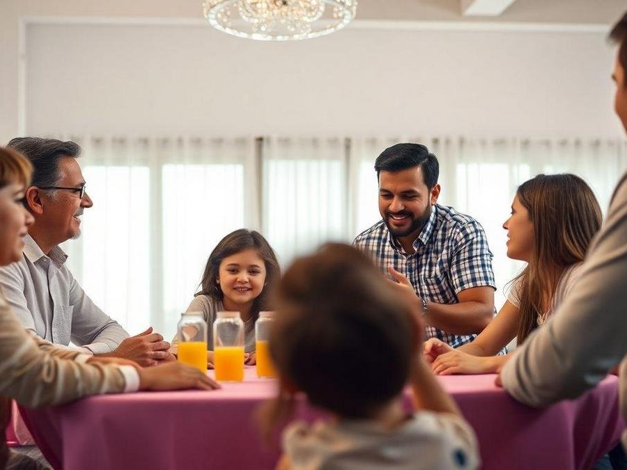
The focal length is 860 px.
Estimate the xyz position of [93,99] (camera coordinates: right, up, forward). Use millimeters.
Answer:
(-1548, 954, 6026)

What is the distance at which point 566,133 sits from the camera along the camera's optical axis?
6383 mm

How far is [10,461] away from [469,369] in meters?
1.04

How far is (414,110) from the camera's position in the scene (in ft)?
20.5

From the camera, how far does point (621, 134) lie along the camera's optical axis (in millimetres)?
6444

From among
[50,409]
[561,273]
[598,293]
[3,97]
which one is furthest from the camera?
[3,97]

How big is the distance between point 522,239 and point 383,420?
1601 millimetres

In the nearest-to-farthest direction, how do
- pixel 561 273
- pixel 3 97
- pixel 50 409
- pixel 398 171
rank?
pixel 50 409, pixel 561 273, pixel 398 171, pixel 3 97

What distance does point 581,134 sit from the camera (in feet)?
21.0

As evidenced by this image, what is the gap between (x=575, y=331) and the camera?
4.56 feet

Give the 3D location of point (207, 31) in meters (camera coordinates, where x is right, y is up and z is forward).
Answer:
(-0.75, 1.45, 6.11)

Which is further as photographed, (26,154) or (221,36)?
(221,36)

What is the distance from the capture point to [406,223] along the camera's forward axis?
3.48 m

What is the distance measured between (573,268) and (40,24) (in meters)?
4.67

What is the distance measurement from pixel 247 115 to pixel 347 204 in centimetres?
96

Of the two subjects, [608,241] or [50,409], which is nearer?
[608,241]

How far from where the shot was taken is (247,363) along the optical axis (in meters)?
2.61

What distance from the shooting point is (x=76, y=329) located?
315cm

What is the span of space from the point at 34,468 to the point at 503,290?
4.43m

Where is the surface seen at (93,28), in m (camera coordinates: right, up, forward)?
(-1.54, 1.44, 6.01)

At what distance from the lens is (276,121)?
6149 millimetres

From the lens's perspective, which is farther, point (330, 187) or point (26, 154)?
point (330, 187)

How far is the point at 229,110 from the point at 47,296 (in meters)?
3.42
